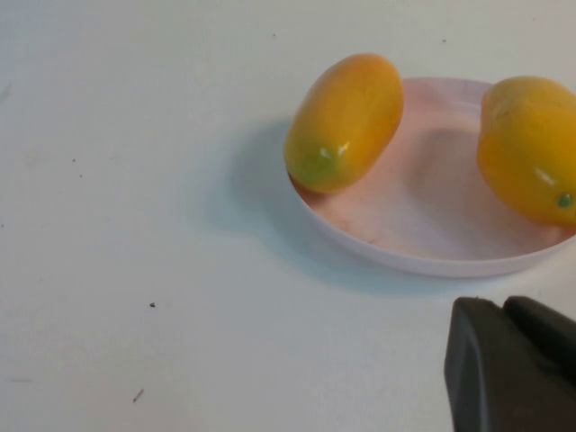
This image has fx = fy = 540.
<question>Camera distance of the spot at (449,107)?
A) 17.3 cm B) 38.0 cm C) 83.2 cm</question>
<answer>B) 38.0 cm</answer>
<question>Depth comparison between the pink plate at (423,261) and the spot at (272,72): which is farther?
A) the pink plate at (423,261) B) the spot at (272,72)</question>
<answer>B) the spot at (272,72)</answer>
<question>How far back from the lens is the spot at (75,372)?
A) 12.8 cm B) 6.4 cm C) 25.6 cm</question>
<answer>C) 25.6 cm</answer>
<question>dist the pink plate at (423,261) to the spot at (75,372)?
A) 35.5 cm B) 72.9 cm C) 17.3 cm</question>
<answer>C) 17.3 cm</answer>
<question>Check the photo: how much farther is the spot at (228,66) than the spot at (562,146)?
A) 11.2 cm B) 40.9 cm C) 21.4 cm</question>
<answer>C) 21.4 cm</answer>
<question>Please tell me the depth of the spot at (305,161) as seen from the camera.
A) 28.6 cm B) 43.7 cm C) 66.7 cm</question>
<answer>A) 28.6 cm</answer>
